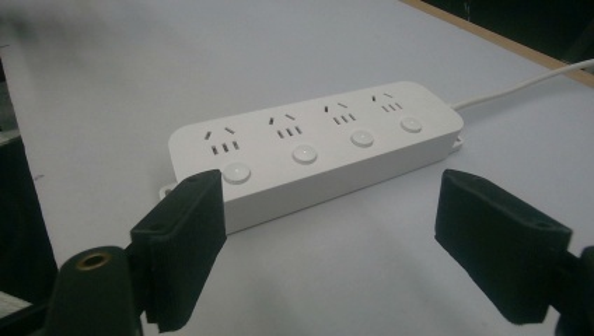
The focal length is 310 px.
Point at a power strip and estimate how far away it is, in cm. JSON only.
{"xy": [297, 153], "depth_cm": 18.2}
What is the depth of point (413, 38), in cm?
38.5
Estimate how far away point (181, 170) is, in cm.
16.7
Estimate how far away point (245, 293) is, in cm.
15.6
